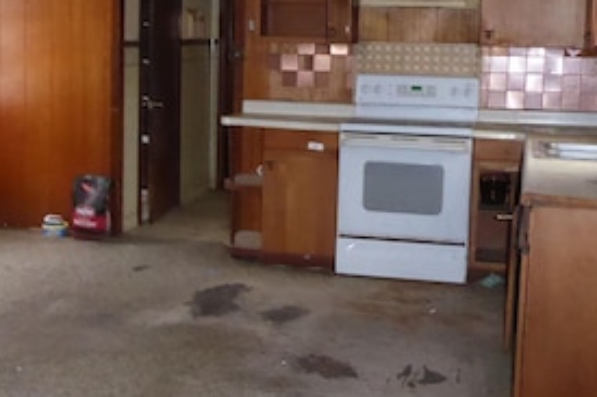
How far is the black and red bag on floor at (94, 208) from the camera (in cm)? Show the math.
Edge pixels: (91, 174), (91, 235)
Real size ~ 39.2 cm
Size in pixels = 235 - 174 = 61 px
Focal length ~ 940 px
Depth = focal length * real size / size in pixels = 940 * 39.2 / 61 = 604.1 cm
